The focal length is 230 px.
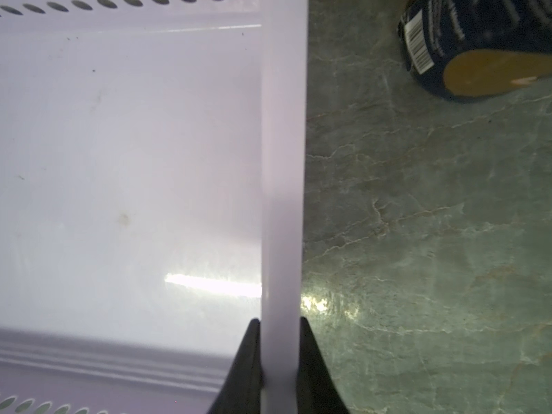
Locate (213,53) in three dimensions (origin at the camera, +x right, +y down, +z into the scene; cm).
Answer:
(-3.7, -8.3, 13.3)

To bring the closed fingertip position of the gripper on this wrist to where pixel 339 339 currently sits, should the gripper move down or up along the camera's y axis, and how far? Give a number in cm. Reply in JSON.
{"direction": "down", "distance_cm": 3.3}

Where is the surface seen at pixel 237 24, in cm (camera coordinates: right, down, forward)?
(-2.2, -9.7, 13.0)

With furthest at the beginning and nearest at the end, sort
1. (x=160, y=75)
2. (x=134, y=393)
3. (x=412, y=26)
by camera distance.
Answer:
(x=134, y=393), (x=160, y=75), (x=412, y=26)

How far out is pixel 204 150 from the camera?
0.466ft

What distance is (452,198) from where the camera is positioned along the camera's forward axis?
0.134 m

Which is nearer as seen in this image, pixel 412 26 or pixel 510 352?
pixel 412 26

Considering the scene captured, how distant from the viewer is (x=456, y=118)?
127mm

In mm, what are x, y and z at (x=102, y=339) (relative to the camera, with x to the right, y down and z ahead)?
(-126, 90, 170)

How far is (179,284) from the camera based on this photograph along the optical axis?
15.6 centimetres

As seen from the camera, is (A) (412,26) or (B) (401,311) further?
(B) (401,311)

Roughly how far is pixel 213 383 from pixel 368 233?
0.466 feet

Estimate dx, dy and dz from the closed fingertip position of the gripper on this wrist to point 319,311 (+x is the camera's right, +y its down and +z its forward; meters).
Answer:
(0.029, 0.015, 0.057)

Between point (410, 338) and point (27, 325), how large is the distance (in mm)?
274

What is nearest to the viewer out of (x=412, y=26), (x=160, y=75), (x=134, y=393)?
(x=412, y=26)

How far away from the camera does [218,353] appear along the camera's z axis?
16.1 centimetres

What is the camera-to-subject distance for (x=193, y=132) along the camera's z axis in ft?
0.462

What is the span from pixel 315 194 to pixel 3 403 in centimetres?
24.6

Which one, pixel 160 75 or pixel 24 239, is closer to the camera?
pixel 160 75

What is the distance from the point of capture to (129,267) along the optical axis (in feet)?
0.522

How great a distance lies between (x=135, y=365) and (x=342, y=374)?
0.145m

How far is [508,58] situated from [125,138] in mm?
192

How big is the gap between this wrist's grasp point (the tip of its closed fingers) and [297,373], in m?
0.029

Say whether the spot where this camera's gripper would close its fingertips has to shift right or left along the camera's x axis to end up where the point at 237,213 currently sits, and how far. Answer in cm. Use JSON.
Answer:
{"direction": "left", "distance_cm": 2.4}

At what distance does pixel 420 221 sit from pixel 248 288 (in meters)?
0.112

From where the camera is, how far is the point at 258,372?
0.230 ft

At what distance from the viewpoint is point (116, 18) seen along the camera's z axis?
0.445 feet
